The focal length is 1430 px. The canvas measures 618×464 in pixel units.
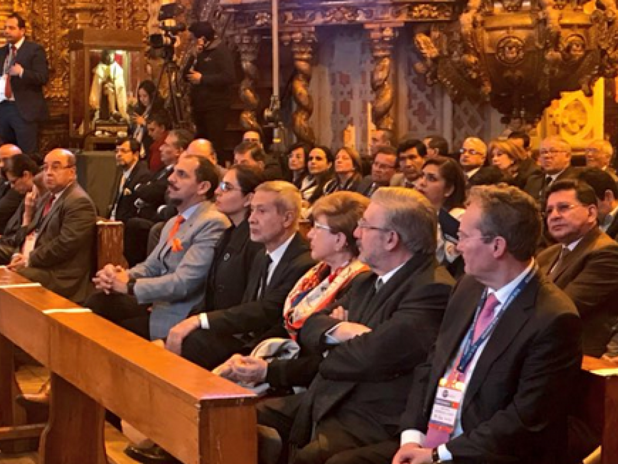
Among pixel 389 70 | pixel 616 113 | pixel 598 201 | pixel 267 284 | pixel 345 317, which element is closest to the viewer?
pixel 345 317

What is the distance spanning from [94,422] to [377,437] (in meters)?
1.24

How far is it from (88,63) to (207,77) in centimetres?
300

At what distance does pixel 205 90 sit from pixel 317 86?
2.79ft

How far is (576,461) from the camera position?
11.6 ft

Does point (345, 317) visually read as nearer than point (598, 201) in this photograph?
Yes

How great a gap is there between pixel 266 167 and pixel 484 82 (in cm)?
171

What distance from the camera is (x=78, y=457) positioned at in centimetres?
475

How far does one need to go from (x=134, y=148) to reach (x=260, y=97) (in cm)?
225

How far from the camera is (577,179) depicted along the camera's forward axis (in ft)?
17.8

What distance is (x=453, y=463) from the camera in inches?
135

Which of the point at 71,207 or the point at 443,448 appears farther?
the point at 71,207

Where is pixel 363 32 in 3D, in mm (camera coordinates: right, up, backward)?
(397, 1454, -10479)

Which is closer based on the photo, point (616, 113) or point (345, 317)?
point (345, 317)

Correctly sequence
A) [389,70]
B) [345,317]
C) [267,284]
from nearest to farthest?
[345,317]
[267,284]
[389,70]

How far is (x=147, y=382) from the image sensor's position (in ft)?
12.2

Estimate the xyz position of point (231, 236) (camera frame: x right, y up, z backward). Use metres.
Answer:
(-0.31, -0.02, -5.64)

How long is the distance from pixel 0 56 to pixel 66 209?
4870 mm

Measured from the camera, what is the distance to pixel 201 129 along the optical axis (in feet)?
36.0

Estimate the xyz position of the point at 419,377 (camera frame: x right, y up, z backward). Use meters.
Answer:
(0.29, -0.38, -3.76)

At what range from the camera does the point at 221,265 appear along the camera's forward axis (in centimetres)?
562

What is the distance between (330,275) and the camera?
4.61m

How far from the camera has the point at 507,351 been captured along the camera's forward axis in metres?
3.39
